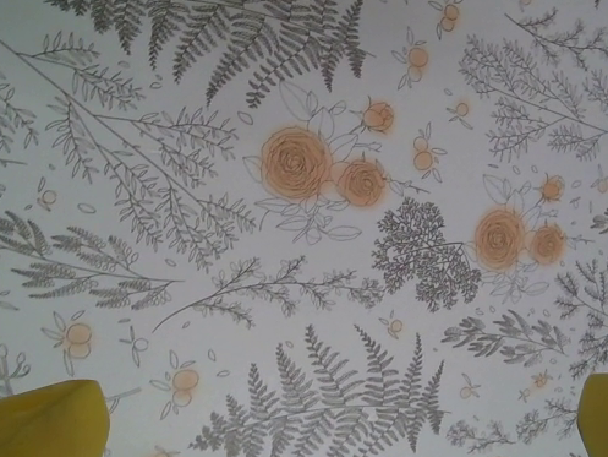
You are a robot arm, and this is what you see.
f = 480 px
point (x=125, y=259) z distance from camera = 9.5 inches
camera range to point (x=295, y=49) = 10.1 inches
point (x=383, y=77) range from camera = 10.8 inches
